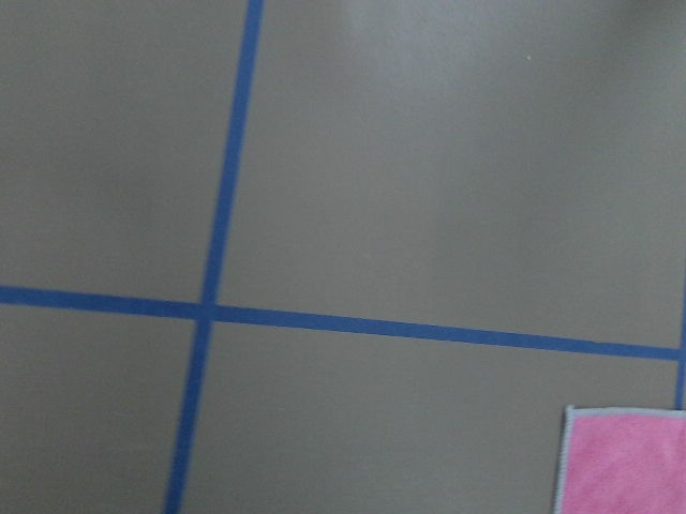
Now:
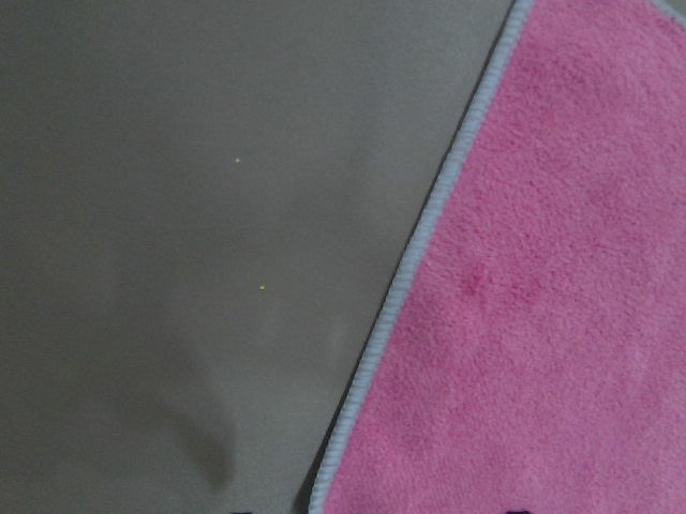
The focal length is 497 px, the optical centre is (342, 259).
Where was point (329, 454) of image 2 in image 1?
out of view
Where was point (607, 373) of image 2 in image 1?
out of view
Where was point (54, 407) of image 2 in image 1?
out of view
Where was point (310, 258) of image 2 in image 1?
out of view
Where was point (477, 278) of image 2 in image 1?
out of view
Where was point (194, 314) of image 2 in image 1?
out of view
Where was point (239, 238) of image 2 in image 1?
out of view
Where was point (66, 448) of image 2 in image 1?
out of view
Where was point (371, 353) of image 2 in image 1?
out of view
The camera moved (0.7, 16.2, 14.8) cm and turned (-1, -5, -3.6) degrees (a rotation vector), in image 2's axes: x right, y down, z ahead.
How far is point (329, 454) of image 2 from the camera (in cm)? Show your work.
In image 1: out of view, so can't triangulate
Estimated depth ≈ 16.4 cm
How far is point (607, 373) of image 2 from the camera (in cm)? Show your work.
In image 1: out of view, so can't triangulate
Estimated depth ≈ 18.8 cm
